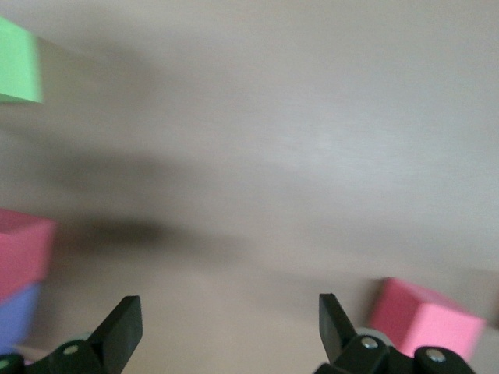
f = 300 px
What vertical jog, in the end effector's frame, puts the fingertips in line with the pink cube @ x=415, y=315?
down by 7.2 cm

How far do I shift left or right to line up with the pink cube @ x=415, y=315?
right by 16.4 cm

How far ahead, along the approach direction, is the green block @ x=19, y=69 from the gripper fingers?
11.6 cm

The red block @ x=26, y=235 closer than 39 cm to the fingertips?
yes

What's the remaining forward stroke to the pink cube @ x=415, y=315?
10.5 cm

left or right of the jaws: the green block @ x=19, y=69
left

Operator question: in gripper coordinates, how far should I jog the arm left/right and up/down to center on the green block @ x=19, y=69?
left by 18.9 cm; up by 15.1 cm

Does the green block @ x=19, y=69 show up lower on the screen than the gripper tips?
no

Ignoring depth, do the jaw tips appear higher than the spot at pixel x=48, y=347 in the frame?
yes

